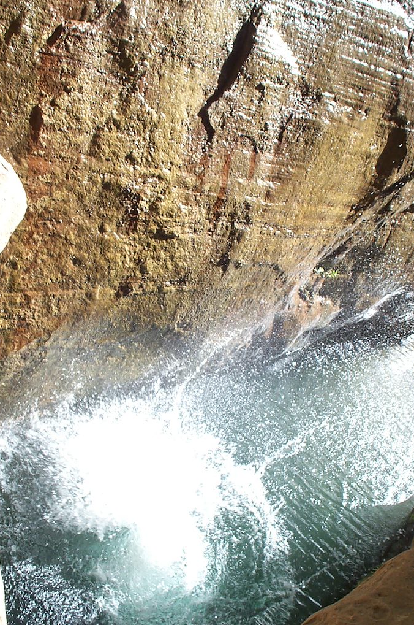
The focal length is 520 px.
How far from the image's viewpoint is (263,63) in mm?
3058

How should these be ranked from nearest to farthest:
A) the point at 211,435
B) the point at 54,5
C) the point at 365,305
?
the point at 54,5
the point at 211,435
the point at 365,305

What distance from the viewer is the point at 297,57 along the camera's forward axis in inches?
123

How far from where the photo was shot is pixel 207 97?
3038 millimetres

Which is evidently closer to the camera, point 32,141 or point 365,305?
point 32,141

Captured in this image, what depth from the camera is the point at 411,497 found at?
3.83 m

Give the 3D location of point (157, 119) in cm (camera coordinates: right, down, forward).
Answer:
(-28, -108, 295)

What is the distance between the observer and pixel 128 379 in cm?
379

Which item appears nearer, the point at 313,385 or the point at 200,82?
the point at 200,82

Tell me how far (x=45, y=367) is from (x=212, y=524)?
1.46 meters

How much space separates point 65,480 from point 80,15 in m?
2.65

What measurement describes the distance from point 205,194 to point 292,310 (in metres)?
1.54

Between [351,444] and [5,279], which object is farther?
[351,444]

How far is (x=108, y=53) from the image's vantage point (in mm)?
2706

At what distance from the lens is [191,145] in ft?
10.2

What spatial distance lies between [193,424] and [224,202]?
1716mm

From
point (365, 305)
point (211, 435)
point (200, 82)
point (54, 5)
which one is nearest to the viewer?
point (54, 5)

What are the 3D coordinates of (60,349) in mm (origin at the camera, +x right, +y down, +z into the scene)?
(-952, 240, 3388)

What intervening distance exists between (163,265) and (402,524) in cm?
234

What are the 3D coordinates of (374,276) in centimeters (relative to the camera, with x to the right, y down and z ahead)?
(147, -32, 464)

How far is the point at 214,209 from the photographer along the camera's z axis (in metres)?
3.36

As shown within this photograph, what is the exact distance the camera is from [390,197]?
13.1 feet

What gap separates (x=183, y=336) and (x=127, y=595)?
1.75 metres
